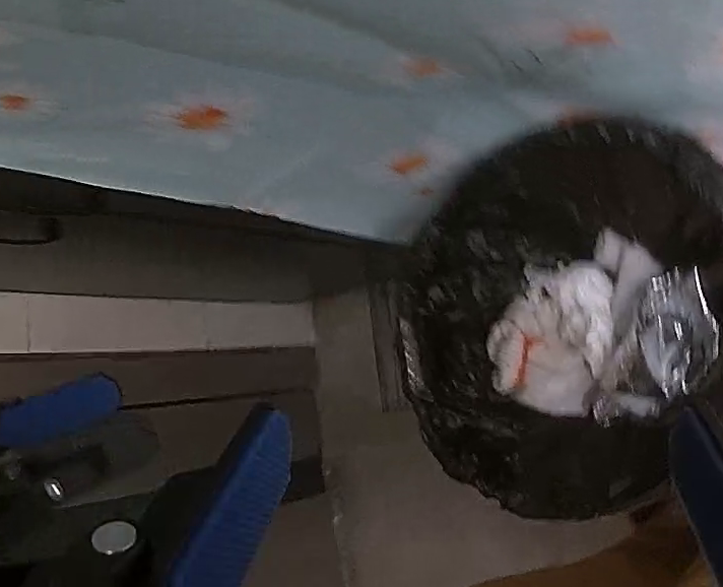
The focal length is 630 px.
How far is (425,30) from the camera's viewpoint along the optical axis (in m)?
0.21

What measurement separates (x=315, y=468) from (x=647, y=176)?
0.90m

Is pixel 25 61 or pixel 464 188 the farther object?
pixel 464 188

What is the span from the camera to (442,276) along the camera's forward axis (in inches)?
17.17

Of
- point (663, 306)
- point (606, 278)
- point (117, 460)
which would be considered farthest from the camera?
point (606, 278)

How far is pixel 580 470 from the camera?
37.2 centimetres

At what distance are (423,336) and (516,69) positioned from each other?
21.7 centimetres

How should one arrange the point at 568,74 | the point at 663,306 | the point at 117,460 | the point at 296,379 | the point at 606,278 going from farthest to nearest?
the point at 296,379
the point at 606,278
the point at 663,306
the point at 568,74
the point at 117,460

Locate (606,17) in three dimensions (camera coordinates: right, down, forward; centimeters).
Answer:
(8.5, -9.9, 19.5)

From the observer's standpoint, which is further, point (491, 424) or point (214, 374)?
point (214, 374)

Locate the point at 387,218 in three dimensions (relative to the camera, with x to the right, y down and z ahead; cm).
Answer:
(1.9, -5.5, 46.1)

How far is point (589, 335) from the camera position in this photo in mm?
413

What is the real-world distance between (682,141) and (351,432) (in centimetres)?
89.6

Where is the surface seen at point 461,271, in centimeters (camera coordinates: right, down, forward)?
(7.2, -1.6, 44.7)

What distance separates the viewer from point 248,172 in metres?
0.34

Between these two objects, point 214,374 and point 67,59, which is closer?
point 67,59

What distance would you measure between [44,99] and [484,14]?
6.81 inches

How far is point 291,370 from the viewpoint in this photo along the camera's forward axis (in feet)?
3.58

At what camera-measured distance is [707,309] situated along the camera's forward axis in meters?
0.34

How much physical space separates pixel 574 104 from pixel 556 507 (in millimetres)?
237

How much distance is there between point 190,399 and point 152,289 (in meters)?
0.17

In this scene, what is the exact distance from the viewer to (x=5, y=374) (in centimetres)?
69.3

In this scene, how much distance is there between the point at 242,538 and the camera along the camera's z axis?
0.09 m
